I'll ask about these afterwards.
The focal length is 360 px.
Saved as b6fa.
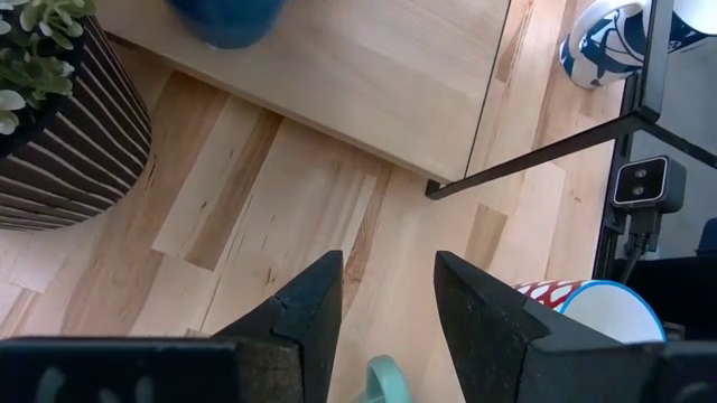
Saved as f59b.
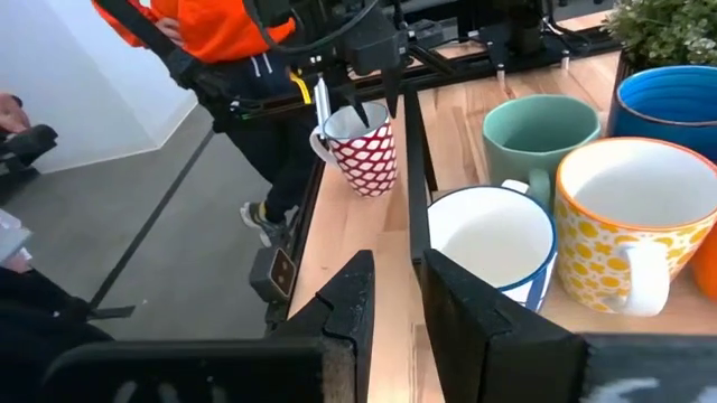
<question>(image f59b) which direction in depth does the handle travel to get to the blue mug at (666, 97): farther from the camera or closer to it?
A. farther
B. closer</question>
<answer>A</answer>
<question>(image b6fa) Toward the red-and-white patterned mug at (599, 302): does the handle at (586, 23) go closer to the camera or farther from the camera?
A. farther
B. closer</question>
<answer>B</answer>
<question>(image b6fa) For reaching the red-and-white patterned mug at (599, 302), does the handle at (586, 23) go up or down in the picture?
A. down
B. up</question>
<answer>A</answer>
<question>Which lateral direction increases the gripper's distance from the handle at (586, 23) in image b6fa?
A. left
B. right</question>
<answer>A</answer>
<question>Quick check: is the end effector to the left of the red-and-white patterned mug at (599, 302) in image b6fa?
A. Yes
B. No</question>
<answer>A</answer>
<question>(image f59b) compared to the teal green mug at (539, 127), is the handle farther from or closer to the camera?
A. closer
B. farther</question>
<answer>A</answer>
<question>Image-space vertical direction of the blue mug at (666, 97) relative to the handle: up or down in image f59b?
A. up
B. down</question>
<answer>A</answer>
